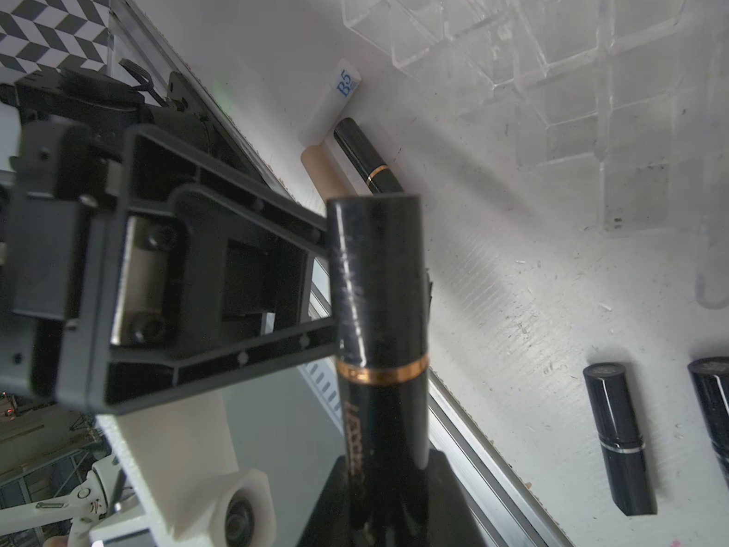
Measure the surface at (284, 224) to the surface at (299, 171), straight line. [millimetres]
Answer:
214 mm.
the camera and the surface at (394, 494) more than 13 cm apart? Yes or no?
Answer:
No.
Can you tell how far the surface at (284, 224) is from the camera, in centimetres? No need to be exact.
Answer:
9 cm.
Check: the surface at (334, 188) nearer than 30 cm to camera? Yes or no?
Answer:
Yes.
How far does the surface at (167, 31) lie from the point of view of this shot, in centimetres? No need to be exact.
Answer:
39 cm.
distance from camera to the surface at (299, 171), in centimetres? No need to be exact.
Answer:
29 cm.
